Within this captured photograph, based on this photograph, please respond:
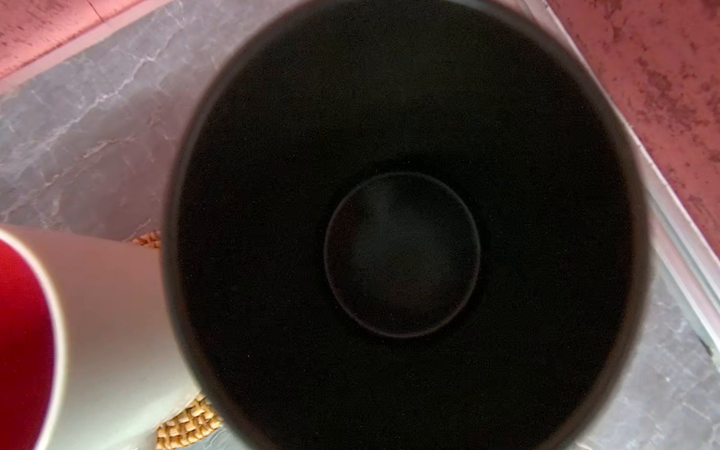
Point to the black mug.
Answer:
(400, 237)

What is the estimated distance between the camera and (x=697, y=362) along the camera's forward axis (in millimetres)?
142

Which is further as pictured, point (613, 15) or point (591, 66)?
point (591, 66)

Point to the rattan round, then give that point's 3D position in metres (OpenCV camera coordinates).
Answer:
(185,424), at (-0.089, 0.096, 0.167)

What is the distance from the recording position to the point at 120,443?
0.12 m

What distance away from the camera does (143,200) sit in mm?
198

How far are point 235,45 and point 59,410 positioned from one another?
0.19m

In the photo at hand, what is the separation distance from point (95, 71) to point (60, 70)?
0.079 ft

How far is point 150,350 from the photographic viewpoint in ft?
0.39

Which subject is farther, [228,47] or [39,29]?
[39,29]

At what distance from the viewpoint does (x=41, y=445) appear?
88 mm

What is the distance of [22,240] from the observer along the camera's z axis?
0.330 ft

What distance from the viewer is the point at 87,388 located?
95 millimetres

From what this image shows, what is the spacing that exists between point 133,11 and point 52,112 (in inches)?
3.24

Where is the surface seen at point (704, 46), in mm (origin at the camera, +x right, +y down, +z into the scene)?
(177, -85, 155)

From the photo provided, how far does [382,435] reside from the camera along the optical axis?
65 mm

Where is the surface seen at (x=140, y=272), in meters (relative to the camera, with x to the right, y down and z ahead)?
(-0.084, 0.018, 0.129)

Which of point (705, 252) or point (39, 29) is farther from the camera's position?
point (39, 29)

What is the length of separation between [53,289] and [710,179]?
1.014 feet
